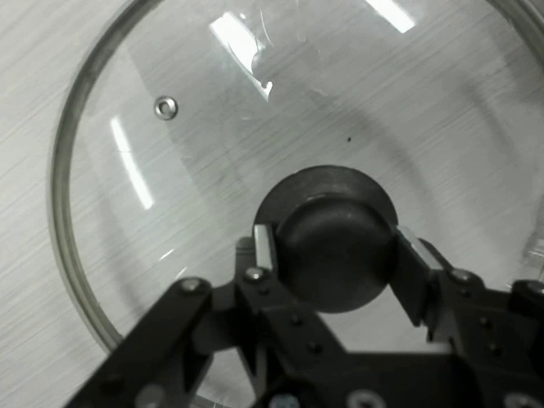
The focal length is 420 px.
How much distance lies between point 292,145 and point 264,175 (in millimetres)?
26

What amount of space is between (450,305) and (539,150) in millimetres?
212

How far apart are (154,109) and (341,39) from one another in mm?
121

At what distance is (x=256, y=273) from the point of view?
125mm

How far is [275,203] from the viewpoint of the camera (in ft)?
0.552

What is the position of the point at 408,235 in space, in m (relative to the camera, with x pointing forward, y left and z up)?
(0.160, -0.052, -0.012)

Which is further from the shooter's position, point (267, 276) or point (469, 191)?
point (469, 191)

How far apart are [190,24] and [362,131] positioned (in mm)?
124

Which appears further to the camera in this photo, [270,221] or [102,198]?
[102,198]

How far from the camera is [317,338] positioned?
0.302 ft

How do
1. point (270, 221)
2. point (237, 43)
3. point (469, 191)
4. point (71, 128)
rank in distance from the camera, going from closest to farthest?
point (270, 221)
point (71, 128)
point (237, 43)
point (469, 191)

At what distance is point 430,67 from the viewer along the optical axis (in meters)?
0.256

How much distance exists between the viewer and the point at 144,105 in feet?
0.842

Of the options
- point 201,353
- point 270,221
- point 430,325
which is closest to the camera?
point 201,353

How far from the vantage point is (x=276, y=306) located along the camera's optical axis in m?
0.105

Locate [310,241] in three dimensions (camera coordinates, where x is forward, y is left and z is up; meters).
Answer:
(0.151, -0.014, -0.014)

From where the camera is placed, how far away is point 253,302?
112 mm

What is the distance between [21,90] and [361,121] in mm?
212

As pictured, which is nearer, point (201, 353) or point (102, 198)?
point (201, 353)

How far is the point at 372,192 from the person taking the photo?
16.4cm

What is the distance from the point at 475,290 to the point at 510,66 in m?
0.192

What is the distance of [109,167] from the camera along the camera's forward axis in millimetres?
267

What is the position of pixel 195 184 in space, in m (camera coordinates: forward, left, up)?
(0.272, 0.050, 0.013)
